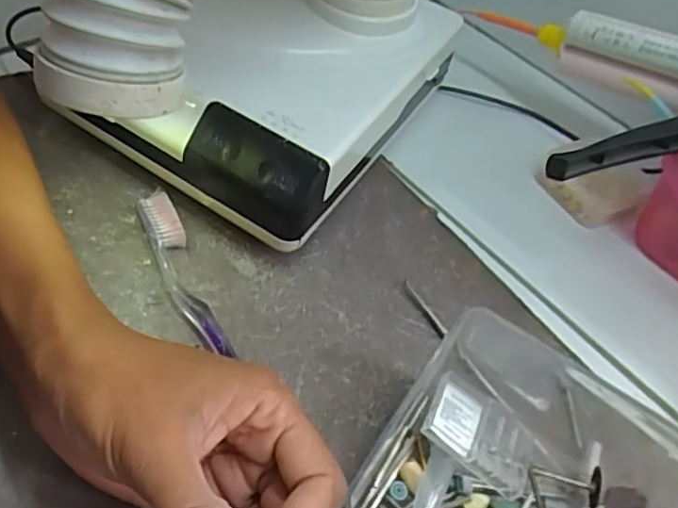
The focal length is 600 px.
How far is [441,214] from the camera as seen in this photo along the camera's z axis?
15.13 inches

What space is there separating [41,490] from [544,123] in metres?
0.387

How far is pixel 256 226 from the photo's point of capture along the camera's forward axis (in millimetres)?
313

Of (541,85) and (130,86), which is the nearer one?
(130,86)

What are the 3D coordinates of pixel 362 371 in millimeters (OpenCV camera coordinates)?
(10, 58, 306)

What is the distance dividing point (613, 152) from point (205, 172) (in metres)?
0.213

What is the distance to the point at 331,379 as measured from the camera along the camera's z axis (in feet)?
0.988

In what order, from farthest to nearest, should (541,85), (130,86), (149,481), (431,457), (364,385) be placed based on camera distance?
(541,85)
(364,385)
(431,457)
(130,86)
(149,481)

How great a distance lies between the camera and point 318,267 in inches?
13.35

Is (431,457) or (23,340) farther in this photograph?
(431,457)

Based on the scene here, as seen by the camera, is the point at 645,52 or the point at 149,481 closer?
the point at 149,481

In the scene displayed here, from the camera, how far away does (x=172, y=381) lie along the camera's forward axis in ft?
0.715

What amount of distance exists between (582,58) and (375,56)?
0.140m

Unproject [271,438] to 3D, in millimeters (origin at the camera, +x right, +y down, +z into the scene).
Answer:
(-26, 68, 226)

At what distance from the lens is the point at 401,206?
0.381 m

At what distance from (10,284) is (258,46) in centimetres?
18.4

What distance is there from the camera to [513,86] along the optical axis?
0.480 metres

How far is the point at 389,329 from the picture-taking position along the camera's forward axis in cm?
32.5

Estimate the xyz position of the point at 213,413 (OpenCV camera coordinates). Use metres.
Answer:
(-0.046, 0.058, 0.219)

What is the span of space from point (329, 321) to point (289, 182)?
7.8 cm

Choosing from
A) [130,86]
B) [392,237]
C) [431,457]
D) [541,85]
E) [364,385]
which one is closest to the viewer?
[130,86]

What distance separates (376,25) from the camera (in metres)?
0.348

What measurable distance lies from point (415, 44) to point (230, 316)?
193 mm
